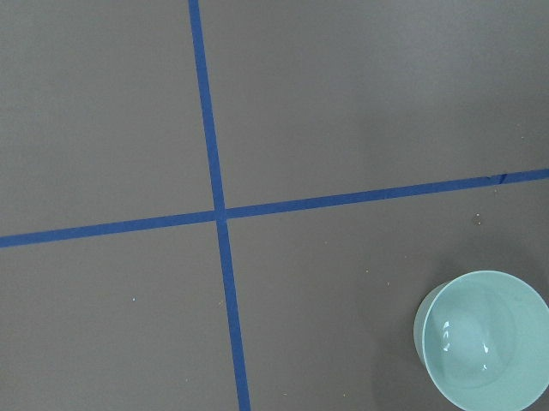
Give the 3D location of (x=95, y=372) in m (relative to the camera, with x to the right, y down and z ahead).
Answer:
(-0.159, 0.147, 0.352)

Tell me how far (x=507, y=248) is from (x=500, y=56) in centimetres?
20.0

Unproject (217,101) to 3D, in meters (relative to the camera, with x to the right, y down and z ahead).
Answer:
(-0.056, -0.103, 0.387)

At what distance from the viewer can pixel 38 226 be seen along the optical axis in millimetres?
363

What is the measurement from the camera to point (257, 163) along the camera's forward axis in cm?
38.3

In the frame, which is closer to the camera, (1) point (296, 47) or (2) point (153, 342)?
(2) point (153, 342)

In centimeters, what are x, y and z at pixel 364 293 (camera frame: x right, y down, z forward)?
(8.4, 8.1, 37.5)

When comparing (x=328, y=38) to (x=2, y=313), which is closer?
(x=2, y=313)

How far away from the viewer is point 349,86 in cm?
39.9

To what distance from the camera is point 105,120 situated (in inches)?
14.88

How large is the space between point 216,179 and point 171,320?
5.38 inches

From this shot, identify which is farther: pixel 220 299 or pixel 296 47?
pixel 296 47

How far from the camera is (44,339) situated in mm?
352

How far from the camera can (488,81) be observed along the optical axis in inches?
16.13

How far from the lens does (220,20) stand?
1.303 feet

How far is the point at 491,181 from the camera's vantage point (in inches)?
15.64

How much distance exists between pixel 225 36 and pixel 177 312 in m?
0.272

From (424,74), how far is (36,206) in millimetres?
397

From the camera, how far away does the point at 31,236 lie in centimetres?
36.1

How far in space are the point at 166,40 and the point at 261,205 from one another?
0.188m

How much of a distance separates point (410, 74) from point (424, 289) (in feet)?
0.706
